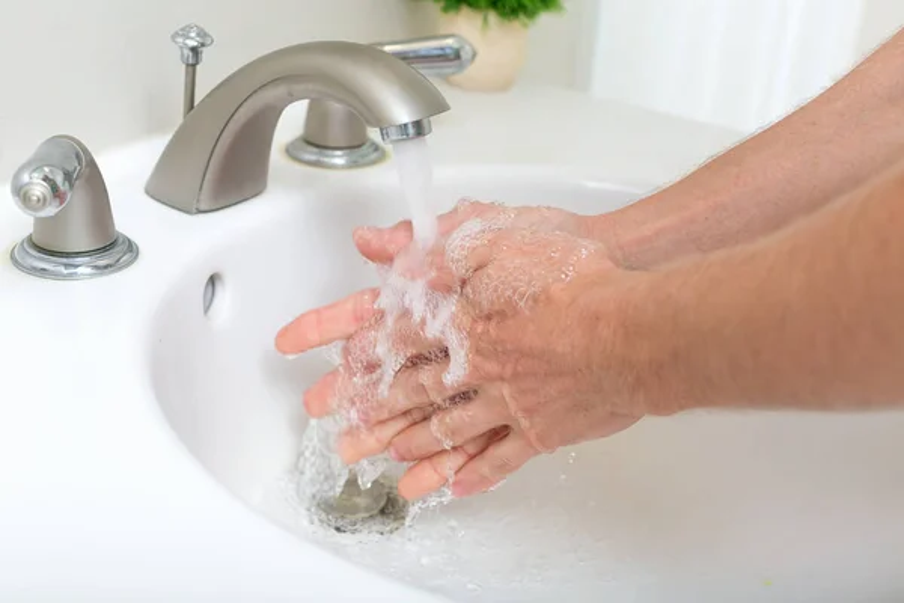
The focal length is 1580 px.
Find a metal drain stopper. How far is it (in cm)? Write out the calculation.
Pixel: (356, 501)
Opposite edges: (320, 508), (387, 492)
Apparent size = sqrt((387 - 320)^2 + (508 - 492)^2) = 69 px
Physical size ≈ 3.6 cm
Distance from the camera = focal length * physical size / apparent size = 1580 * 3.6 / 69 = 82.4 cm
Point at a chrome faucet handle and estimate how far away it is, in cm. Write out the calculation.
Pixel: (348, 128)
Opposite edges: (300, 162), (461, 36)
Apparent size = sqrt((461 - 300)^2 + (162 - 36)^2) = 204 px
Physical size ≈ 11.1 cm
Distance from the camera = focal length * physical size / apparent size = 1580 * 11.1 / 204 = 86.0 cm
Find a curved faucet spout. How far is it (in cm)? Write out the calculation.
Pixel: (259, 103)
Opposite edges: (145, 187), (407, 67)
Apparent size = sqrt((407 - 145)^2 + (187 - 67)^2) = 288 px
Physical size ≈ 13.6 cm
Distance from the camera = focal length * physical size / apparent size = 1580 * 13.6 / 288 = 74.6 cm
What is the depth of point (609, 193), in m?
0.881
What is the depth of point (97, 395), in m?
0.629
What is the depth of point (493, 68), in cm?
101.4
